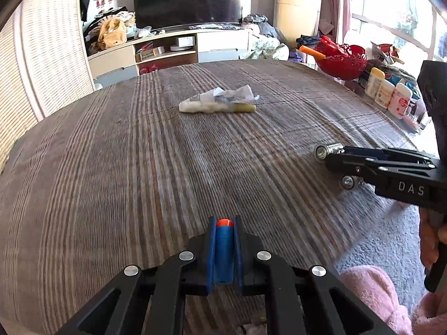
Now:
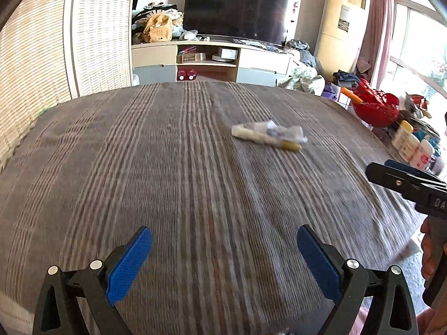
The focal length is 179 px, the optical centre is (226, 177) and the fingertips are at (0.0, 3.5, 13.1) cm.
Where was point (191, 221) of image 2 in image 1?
[138, 205]
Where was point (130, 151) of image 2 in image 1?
[85, 153]
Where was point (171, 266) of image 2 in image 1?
[123, 255]
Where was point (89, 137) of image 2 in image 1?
[52, 152]
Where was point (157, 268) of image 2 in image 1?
[111, 259]
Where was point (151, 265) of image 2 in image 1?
[105, 256]
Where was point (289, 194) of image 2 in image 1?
[244, 156]
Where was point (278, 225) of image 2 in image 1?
[233, 191]
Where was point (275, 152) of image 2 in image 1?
[227, 117]
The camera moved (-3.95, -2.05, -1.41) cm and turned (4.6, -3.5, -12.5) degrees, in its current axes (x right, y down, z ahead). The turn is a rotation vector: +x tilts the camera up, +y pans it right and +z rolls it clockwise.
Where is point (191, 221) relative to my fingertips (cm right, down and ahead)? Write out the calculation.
Match in image 1: (138, 205)
Lens distortion: too large to triangulate
Depth by eye ~ 15.4 cm
Right of the camera ~ -3.1 cm
Down from the camera ~ 4.0 cm
Offset = (right, down, depth) - fingertips = (-3.1, 4.0, 15.4) - (0.0, 3.5, 13.1) = (-3.1, 0.5, 2.3) cm
Between the fingers? no
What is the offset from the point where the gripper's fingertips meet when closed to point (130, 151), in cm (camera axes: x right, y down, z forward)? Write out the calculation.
Match in image 1: (85, 153)
Lens distortion: too large to triangulate
Depth by eye ~ 21.0 cm
Right of the camera ~ -12.6 cm
Down from the camera ~ -3.4 cm
Offset = (right, down, depth) - fingertips = (-12.6, -3.4, 21.0) - (0.0, 3.5, 13.1) = (-12.6, -6.9, 7.9) cm
Between the fingers? no
